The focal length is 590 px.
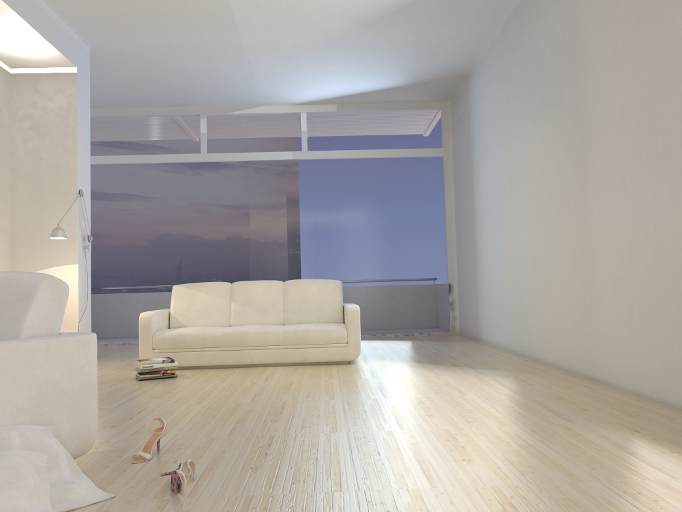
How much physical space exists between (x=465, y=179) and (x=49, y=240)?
5.34 meters

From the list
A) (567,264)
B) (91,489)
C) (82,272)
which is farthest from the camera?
(82,272)

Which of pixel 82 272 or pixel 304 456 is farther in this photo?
pixel 82 272

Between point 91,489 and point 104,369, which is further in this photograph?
point 104,369

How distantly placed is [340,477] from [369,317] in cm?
667

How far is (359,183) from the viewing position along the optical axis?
9.08 m

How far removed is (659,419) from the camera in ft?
10.2

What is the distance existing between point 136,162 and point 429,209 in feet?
14.9

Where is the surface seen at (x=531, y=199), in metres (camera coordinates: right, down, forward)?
(1.84, -0.54, 5.69)

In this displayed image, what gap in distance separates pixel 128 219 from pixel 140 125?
4.08 metres

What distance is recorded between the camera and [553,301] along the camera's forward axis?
5.21 meters

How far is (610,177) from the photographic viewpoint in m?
4.12

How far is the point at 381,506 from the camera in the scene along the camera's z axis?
78.8 inches

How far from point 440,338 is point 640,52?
5308 millimetres

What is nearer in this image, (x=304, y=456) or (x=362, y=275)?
(x=304, y=456)

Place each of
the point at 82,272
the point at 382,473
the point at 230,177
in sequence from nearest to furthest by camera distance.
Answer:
1. the point at 382,473
2. the point at 82,272
3. the point at 230,177

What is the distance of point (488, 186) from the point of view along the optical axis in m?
7.16

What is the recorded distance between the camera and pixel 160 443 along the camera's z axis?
294cm

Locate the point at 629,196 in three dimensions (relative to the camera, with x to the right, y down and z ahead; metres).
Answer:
(1.89, -0.39, 3.87)

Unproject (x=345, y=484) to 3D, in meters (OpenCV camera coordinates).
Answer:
(0.02, 0.86, 2.24)

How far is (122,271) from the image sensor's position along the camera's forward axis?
514 inches

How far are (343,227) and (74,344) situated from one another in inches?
265

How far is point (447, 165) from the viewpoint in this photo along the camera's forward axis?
29.9ft
